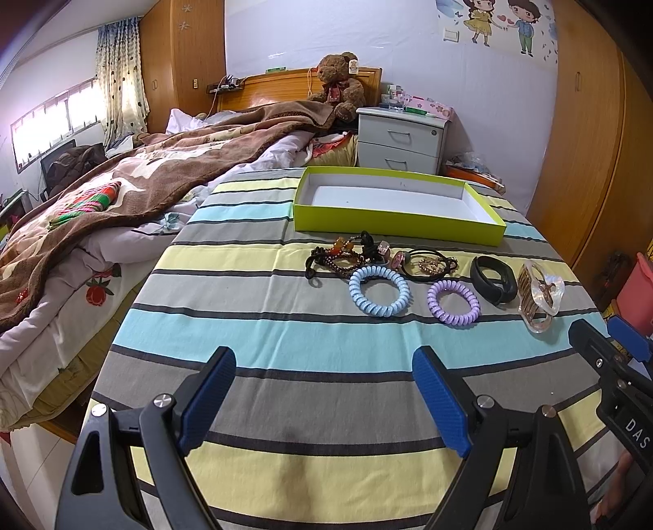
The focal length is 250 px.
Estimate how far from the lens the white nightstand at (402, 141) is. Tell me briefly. In camera coordinates, the white nightstand at (402, 141) has a depth of 94.3cm.
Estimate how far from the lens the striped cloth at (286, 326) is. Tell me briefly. In camera coordinates, the striped cloth at (286, 326) has a depth of 19.3cm.
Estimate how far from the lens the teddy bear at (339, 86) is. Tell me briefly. In camera coordinates, the teddy bear at (339, 86) has a depth of 101.7cm.
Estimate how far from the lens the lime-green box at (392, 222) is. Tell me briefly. In camera coordinates, the lime-green box at (392, 222) has a depth of 27.2cm.
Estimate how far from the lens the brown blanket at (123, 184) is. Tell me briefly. In camera coordinates, the brown blanket at (123, 184) has a depth of 61.9cm.
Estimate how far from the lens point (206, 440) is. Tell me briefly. In camera coordinates, point (206, 440) has a depth of 12.2cm.
